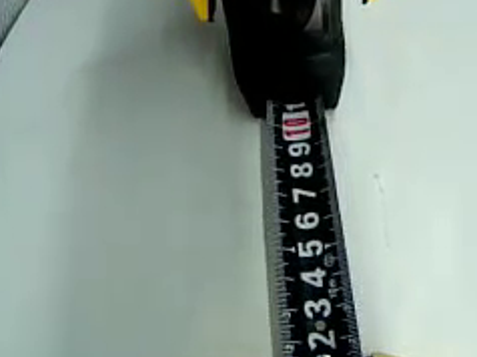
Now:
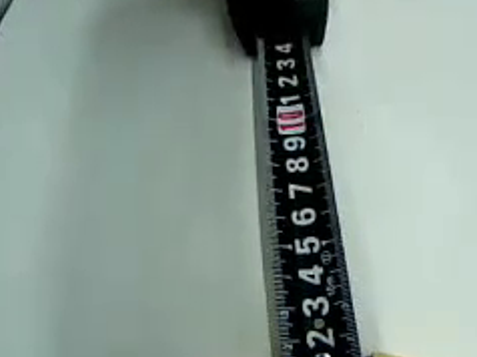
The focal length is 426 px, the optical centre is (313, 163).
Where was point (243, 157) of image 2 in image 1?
[252, 218]
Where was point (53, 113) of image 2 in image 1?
[51, 157]
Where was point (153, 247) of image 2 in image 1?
[157, 313]
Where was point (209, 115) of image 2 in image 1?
[216, 169]
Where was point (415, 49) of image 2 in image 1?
[435, 97]
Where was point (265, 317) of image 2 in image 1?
out of view
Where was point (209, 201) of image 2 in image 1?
[216, 266]
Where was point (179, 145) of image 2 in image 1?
[184, 202]
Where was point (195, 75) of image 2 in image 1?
[201, 123]
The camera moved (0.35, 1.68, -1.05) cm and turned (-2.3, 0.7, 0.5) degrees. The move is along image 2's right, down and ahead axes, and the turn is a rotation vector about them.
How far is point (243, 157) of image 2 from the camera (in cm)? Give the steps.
In image 1: (252, 218)
Lens distortion: small
With the camera's turn undone = (252, 218) rotated by (2.3, -0.7, -0.5) degrees = (247, 201)
Disparity in y = 201 - 157 = 44 px
Pixels from centre = 201 - 163 = 38 px
Depth = (focal length × move down - pixels from centre × move ahead) / disparity = (426 × 1.68 - 38 × (-1.05)) / 44 = (715.68 - (-39.9)) / 44 = 755.58 / 44 = 17.2 cm
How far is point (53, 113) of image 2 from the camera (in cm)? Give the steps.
In image 1: (51, 157)
Lens distortion: too large to triangulate
Depth by eye ≈ 18.7 cm
